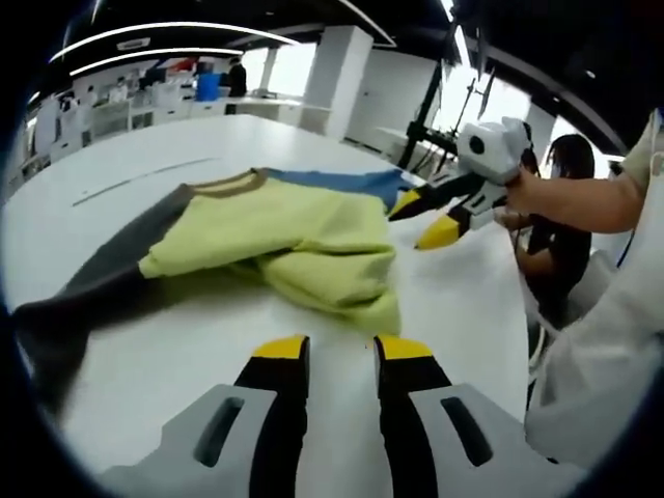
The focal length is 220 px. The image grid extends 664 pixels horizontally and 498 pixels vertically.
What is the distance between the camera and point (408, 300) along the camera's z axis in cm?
18.2

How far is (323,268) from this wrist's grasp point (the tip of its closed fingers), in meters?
0.04

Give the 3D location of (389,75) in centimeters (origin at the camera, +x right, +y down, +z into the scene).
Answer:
(104.2, -364.6, 363.7)

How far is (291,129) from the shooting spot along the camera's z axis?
0.68 metres

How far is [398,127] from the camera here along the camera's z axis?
4.08m

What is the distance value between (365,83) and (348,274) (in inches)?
208.77

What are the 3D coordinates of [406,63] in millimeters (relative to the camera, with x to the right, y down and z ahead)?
(1376, -3826, 3347)

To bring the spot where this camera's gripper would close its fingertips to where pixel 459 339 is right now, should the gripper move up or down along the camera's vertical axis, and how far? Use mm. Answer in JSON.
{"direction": "down", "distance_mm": 31}

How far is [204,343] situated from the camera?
107 millimetres

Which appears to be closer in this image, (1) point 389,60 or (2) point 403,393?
(2) point 403,393

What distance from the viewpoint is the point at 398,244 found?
249 mm

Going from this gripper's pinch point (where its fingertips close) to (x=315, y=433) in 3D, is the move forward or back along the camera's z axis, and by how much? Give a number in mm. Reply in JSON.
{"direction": "back", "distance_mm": 40}

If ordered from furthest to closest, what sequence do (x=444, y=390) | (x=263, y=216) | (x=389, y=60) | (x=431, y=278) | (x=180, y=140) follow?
(x=389, y=60)
(x=180, y=140)
(x=431, y=278)
(x=263, y=216)
(x=444, y=390)

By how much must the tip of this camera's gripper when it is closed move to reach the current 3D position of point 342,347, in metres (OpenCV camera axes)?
(0.004, 0.016, 0.007)

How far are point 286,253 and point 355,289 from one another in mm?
53

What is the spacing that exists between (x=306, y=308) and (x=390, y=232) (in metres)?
0.15

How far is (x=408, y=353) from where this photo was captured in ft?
0.28

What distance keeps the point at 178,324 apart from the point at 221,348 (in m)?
0.04

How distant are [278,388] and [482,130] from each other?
280mm

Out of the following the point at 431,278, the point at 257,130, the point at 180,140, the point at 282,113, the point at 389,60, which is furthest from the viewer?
the point at 389,60

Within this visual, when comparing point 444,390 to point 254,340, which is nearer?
point 444,390

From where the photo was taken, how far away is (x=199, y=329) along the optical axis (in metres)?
0.11

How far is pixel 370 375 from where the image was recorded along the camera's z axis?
0.12 meters

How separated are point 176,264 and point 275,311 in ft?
0.24

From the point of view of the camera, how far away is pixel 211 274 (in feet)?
0.49

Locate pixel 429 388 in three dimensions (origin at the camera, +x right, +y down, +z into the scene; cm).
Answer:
(3.1, 5.1, 6.1)

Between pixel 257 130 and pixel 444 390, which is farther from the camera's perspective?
pixel 257 130
